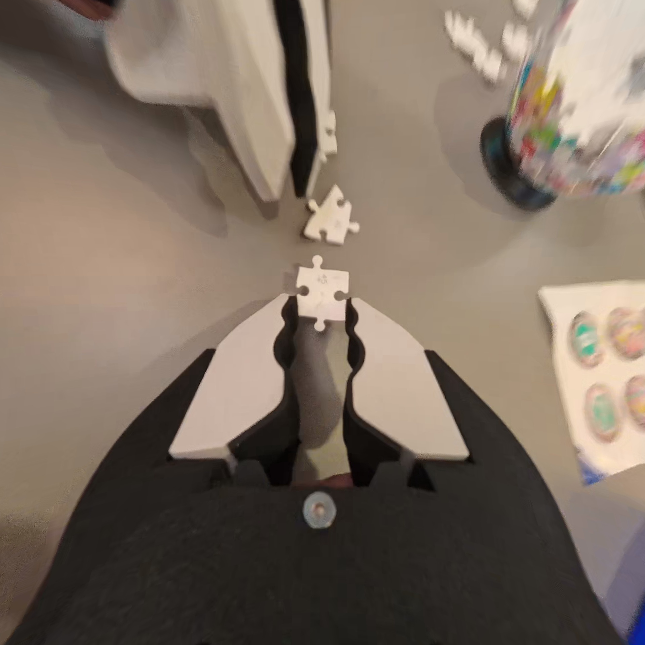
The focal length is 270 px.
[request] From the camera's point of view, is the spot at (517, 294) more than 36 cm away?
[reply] no
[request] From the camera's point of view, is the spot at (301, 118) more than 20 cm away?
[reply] no
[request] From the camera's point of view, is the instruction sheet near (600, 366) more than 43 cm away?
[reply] no
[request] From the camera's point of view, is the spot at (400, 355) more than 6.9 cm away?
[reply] yes
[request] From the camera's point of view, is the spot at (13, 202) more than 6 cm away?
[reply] yes
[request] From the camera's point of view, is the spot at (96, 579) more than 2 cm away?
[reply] yes
